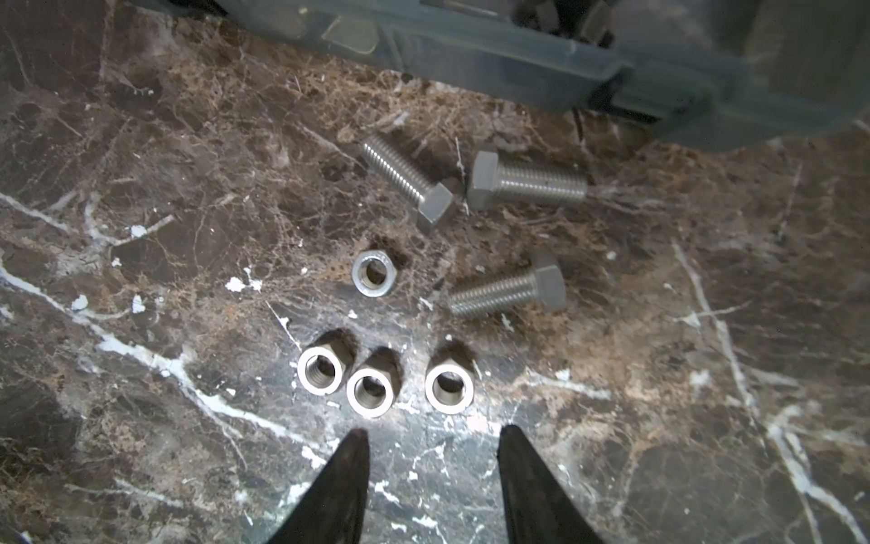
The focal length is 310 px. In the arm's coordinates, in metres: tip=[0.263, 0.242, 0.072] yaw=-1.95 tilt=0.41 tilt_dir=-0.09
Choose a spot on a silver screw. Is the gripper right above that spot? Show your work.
Silver screw: at (503, 180)
Spot straight below the gripper: (448, 377)
Offset right in the picture: about 0.023 m
Offset up in the picture: about 0.083 m
Picture right, in the arm's axes = (cos(yaw), sin(yaw)) = (cos(-1.95), sin(-1.95)) = (-0.370, -0.929)
Picture up, in the arm's axes = (-sin(yaw), cos(yaw)) = (0.929, -0.370)
Move = offset right * picture right + offset up * picture up = 0.023 * (-0.370, -0.929) + 0.083 * (0.929, -0.370) = (0.069, -0.052) m
New position = tip + move = (0.263, 0.242) + (0.069, -0.052) = (0.332, 0.190) m
Distance to move = sqrt(0.069^2 + (-0.052)^2) = 0.086 m
Lined up (within 0.02 m)? 0.086 >= 0.02, so no
